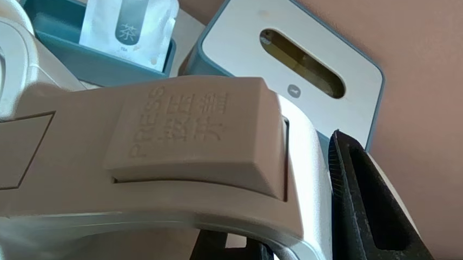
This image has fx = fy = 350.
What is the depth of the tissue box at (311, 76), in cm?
30.4
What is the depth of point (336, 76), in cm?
31.5
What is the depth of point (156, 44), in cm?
29.9
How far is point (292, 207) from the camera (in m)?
0.075
